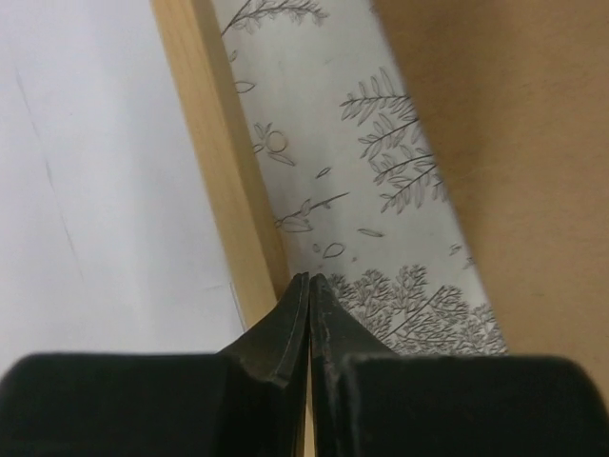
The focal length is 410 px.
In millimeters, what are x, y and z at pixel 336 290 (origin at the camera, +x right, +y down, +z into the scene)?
(12, 23, 150)

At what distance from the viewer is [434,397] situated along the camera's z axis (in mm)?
31

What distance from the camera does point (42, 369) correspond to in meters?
0.034

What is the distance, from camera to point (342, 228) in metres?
0.145

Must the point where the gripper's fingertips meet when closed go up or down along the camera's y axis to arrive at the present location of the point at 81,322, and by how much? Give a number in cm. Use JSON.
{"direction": "down", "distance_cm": 2.5}

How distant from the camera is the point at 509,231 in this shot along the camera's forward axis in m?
0.126

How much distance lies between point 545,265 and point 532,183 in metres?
0.026

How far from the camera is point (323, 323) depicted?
96 millimetres

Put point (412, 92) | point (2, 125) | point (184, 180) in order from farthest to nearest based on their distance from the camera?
point (2, 125)
point (184, 180)
point (412, 92)

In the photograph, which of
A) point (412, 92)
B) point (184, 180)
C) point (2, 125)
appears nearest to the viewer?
point (412, 92)

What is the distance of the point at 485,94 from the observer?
122 millimetres

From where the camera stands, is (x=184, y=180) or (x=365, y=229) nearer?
(x=365, y=229)

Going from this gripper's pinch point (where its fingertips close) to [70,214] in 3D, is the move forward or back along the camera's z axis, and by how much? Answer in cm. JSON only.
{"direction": "forward", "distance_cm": 3.8}

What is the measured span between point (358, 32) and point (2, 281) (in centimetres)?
21.0

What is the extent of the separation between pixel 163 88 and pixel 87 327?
0.391 ft

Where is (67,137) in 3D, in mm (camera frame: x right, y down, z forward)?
(-103, -39, 180)

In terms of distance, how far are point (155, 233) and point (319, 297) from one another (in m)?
0.089

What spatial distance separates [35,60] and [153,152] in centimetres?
7.0

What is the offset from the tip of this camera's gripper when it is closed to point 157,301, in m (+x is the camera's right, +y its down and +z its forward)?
(-0.066, 0.012, 0.030)

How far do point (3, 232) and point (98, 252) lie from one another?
0.198 feet

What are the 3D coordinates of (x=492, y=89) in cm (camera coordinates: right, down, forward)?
(5.6, -4.1, 12.1)

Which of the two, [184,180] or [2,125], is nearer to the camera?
[184,180]

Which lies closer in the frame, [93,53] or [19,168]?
[93,53]

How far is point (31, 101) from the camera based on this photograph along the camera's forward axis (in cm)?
18.3

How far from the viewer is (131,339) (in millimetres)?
189

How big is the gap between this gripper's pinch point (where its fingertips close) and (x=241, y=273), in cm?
2.5

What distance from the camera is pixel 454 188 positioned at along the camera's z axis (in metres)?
0.130
